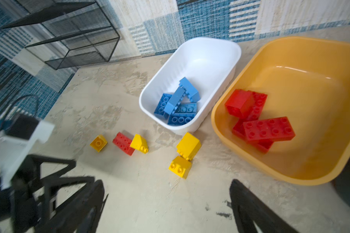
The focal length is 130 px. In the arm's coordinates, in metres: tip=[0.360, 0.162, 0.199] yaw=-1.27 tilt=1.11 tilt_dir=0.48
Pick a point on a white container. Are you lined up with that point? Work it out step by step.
White container: at (154, 88)
Going straight down, the gripper lands at: (200, 203)
Error right in the image ≈ -0.076 m
Error up in the image ≈ 0.241 m
Image right, in the arm's axes = (cos(yaw), sin(yaw)) = (cos(-1.27), sin(-1.27)) = (0.296, -0.955)
Image up, in the arm's axes = (-sin(yaw), cos(yaw)) = (0.955, 0.296)
Move = error right × image right + error up × image up = -0.076 × (0.296, -0.955) + 0.241 × (0.955, 0.296) = (0.208, 0.144) m
Target = tip + move = (0.360, 0.162) + (0.208, 0.144) = (0.568, 0.306) m
Distance to move = √(0.208² + 0.144²) = 0.253 m
Lined up (within 0.02 m)? 0.253 ≥ 0.02, so no
